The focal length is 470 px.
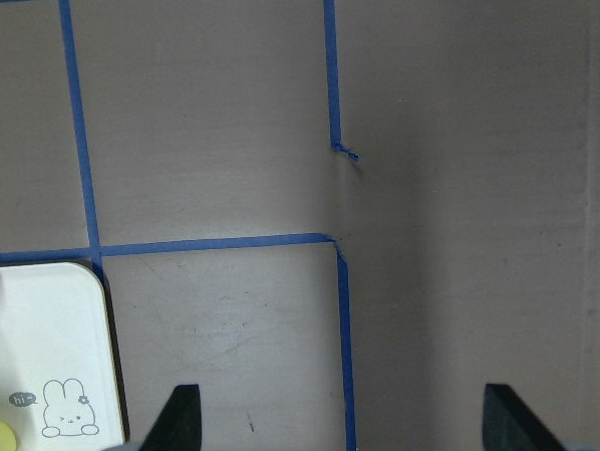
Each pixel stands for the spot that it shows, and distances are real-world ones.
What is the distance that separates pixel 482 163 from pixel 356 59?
0.502 feet

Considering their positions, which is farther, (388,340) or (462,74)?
(388,340)

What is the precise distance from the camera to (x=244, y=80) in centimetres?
43.3

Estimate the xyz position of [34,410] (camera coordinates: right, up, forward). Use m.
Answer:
(-0.273, -0.190, 0.483)

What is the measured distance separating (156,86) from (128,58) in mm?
35

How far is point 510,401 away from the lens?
0.130 metres

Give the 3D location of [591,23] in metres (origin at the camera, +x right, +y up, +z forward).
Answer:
(0.267, 0.185, 0.418)

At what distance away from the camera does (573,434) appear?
0.476m

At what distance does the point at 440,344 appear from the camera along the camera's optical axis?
465 millimetres

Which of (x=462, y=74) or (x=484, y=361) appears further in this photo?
(x=484, y=361)

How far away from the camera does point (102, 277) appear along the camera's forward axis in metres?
0.463

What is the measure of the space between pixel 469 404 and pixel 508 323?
0.305 ft

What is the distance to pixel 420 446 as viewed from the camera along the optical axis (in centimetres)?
48.2

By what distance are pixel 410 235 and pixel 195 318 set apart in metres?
0.229

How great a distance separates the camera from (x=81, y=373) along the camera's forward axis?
1.560 ft

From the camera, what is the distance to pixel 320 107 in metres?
0.435

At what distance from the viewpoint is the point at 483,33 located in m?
0.422

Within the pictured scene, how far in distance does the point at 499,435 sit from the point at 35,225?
0.455 meters

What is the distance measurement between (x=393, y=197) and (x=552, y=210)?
0.154 metres

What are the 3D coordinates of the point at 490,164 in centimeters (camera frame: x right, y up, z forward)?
(18.1, 5.8, 43.8)
